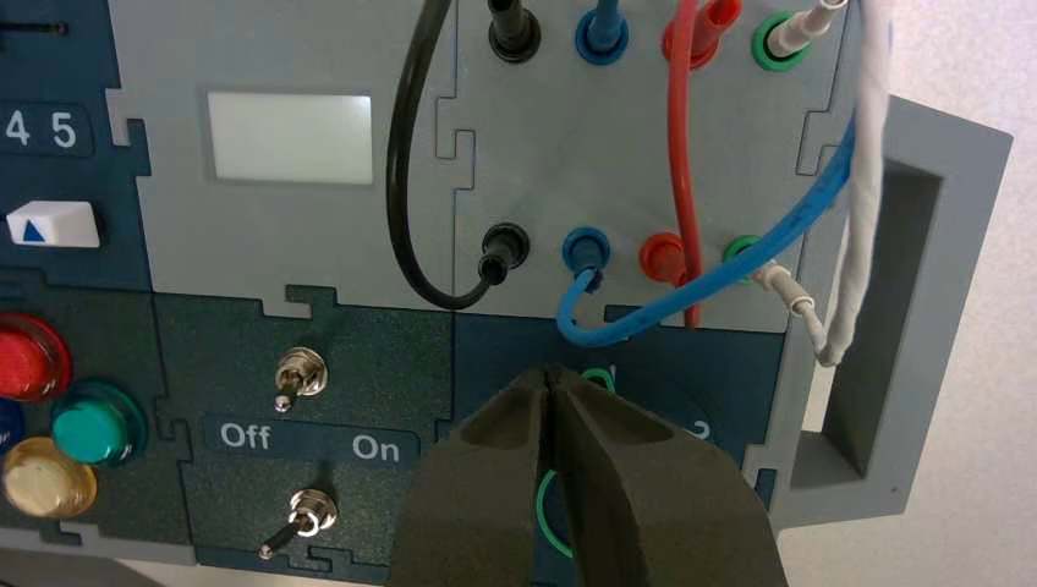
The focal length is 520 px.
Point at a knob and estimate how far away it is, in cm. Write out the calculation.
Pixel: (33, 354)
Endpoints: (35, 318), (35, 401)
Size in pixels = 401 - 318 = 83 px
True size: about 2.9 cm
Distance from the camera = focal length * true size / size in pixels = 520 * 2.9 / 83 = 18.2 cm
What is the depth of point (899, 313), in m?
0.15
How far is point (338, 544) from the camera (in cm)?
18.7
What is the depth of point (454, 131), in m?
0.15
